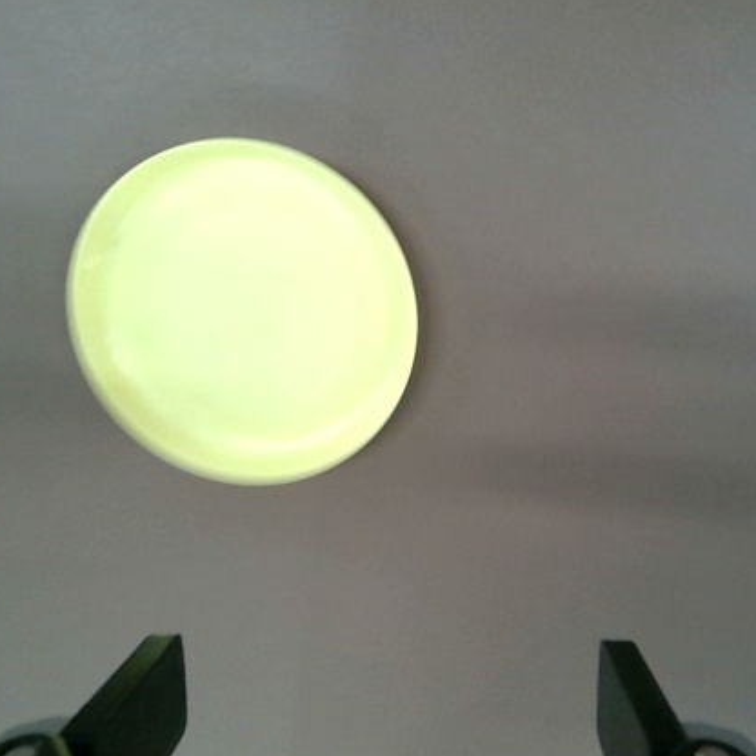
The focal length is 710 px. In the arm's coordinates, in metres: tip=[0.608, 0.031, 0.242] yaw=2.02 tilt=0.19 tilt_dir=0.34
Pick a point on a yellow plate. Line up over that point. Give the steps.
Yellow plate: pixel (242, 309)
Going straight down, the gripper lands at: (431, 375)
Gap right in the picture ≈ -0.103 m
Gap up in the picture ≈ 0.039 m
Picture right, in the arm's axes = (cos(yaw), sin(yaw)) = (cos(2.02), sin(2.02)) = (-0.434, 0.901)
Picture up, in the arm's axes = (-sin(yaw), cos(yaw)) = (-0.901, -0.434)
Move = gap right * picture right + gap up * picture up = -0.103 * (-0.434, 0.901) + 0.039 * (-0.901, -0.434) = (0.010, -0.110) m
Goal = tip + move = (0.608, 0.031) + (0.010, -0.110) = (0.618, -0.079) m
Distance to move = sqrt(0.010^2 + (-0.110)^2) = 0.110 m
Lined up before moving (within 0.02 m)? 0.110 >= 0.02, so no
